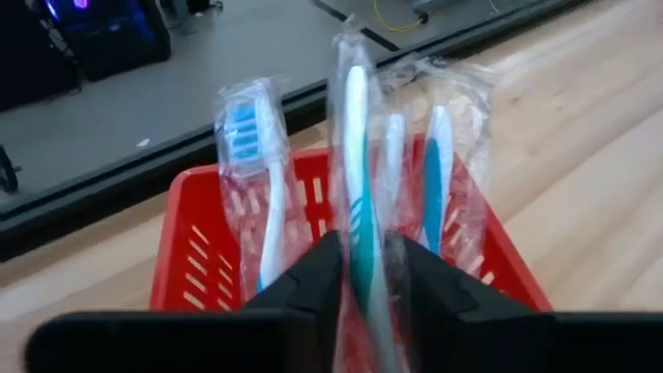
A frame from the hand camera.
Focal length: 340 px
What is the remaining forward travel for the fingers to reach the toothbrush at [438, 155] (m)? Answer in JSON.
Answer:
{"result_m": 0.024}
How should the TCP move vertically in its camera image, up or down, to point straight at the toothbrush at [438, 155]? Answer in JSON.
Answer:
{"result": "up"}
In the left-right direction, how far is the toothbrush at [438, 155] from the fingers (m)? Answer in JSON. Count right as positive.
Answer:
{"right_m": 0.028}
